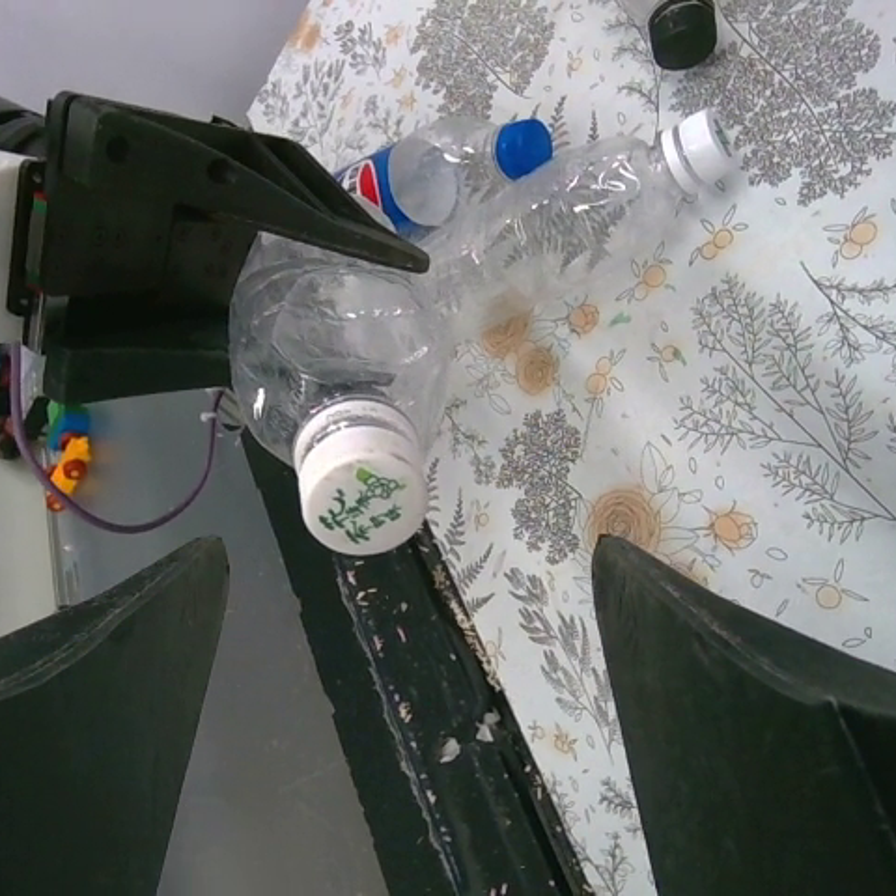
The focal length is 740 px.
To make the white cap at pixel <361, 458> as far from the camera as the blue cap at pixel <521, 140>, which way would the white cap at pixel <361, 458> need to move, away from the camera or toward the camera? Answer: Away from the camera.
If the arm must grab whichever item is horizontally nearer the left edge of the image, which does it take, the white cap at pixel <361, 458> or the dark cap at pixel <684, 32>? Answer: The white cap.
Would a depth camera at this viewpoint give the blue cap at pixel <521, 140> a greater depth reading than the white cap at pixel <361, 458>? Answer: Yes.
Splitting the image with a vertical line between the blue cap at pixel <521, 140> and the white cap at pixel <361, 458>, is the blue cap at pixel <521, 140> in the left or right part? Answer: Right.
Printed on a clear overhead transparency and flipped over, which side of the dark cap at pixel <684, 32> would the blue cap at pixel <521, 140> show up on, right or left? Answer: Right.
